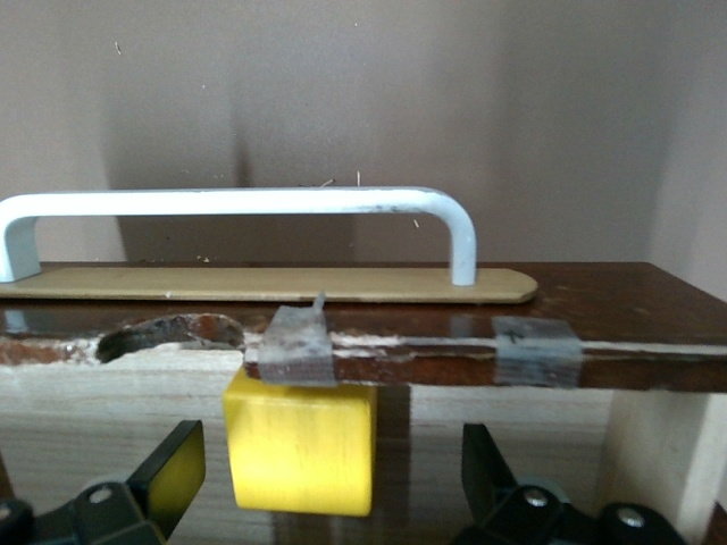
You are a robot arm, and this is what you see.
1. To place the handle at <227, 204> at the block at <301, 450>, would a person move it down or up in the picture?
down
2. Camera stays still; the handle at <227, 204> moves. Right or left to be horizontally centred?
right
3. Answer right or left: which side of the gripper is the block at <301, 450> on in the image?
left
